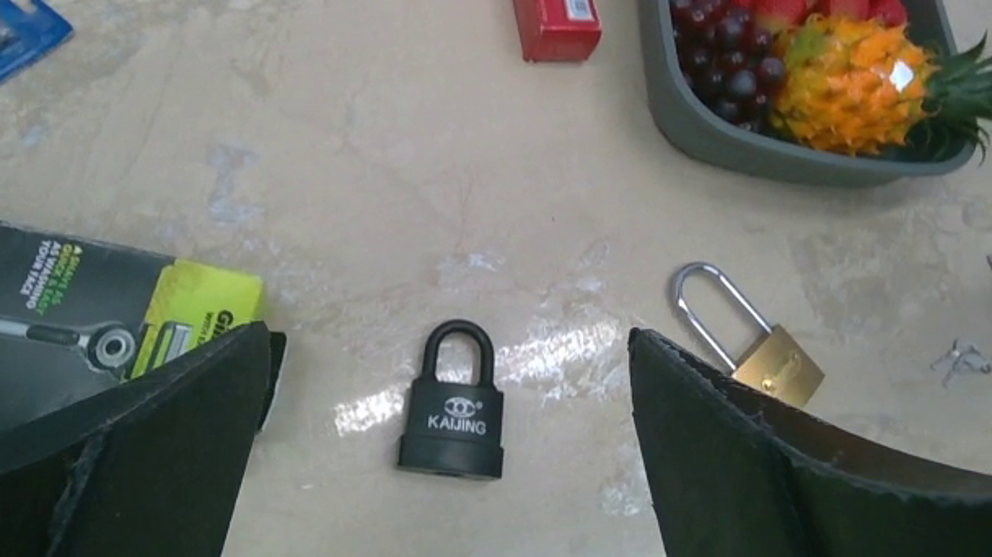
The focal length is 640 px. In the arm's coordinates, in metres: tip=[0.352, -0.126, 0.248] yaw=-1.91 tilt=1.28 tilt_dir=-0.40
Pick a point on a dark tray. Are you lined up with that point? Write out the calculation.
Dark tray: at (704, 137)
Spot straight below the gripper: (384, 448)
Offset right in the picture ≈ 0.205 m
Offset up in the picture ≈ 0.203 m
Picture right, in the arm's axes = (cos(yaw), sin(yaw)) = (cos(-1.91), sin(-1.91)) = (-0.333, -0.943)
Picture up, in the arm's axes = (-sin(yaw), cos(yaw)) = (0.943, -0.333)
Move = offset right · picture right + offset up · picture up = 0.205 · (-0.333, -0.943) + 0.203 · (0.943, -0.333) = (0.123, -0.261) m
New position = tip + move = (0.352, -0.126) + (0.123, -0.261) = (0.475, -0.387) m
Distance to move = √(0.123² + (-0.261)²) = 0.289 m
Lined up (within 0.02 m)? 0.289 ≥ 0.02, so no
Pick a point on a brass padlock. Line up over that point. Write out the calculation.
Brass padlock: at (776, 367)
Spot straight below the gripper: (384, 448)
Offset right in the picture ≈ 0.250 m
Offset up in the picture ≈ 0.053 m
Picture right, in the arm's axes = (cos(yaw), sin(yaw)) = (cos(-1.91), sin(-1.91)) = (-0.333, -0.943)
Picture up, in the arm's axes = (-sin(yaw), cos(yaw)) = (0.943, -0.333)
Move = offset right · picture right + offset up · picture up = 0.250 · (-0.333, -0.943) + 0.053 · (0.943, -0.333) = (-0.033, -0.253) m
New position = tip + move = (0.352, -0.126) + (-0.033, -0.253) = (0.319, -0.379) m
Distance to move = √((-0.033)² + (-0.253)²) = 0.255 m
Lined up before the move (within 0.02 m)? 0.255 ≥ 0.02, so no
